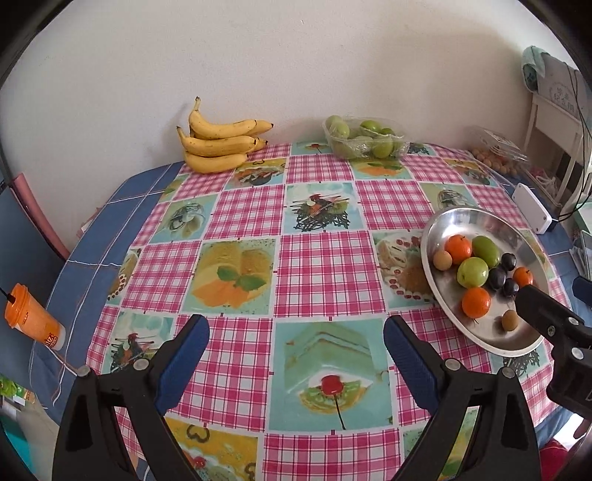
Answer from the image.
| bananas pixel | (218, 143) |
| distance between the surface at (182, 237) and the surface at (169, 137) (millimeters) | 389 |
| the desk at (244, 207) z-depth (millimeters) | 371 |
